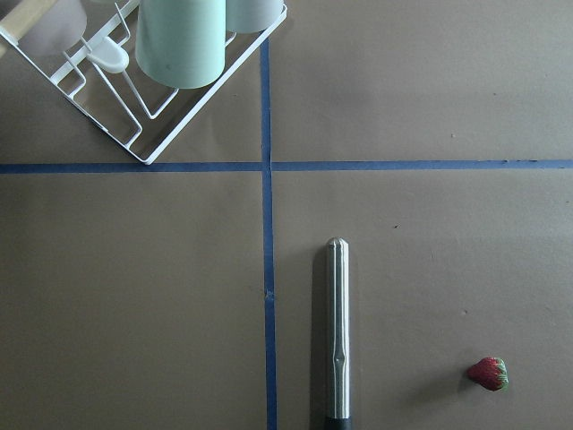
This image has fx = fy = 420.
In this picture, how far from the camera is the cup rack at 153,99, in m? Somewhere near 0.434 m.
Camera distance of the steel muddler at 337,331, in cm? It's about 40.9 cm away.
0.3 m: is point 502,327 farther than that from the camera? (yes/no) yes
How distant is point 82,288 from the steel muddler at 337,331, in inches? My estimate is 10.0 in.
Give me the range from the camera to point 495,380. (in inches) About 15.8 in from the camera.
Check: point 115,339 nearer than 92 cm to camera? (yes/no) yes
